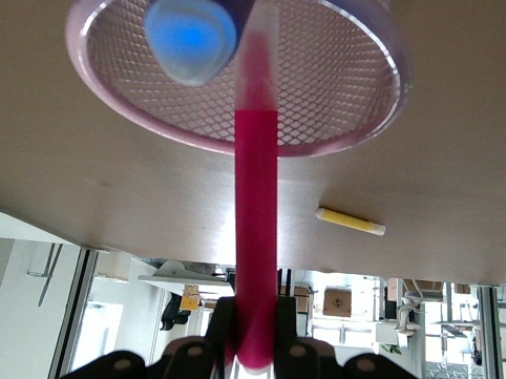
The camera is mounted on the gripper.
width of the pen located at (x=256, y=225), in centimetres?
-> 1.3 centimetres
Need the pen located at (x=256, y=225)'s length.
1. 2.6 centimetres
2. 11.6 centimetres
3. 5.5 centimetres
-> 2. 11.6 centimetres
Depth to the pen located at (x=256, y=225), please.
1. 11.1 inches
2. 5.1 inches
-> 2. 5.1 inches
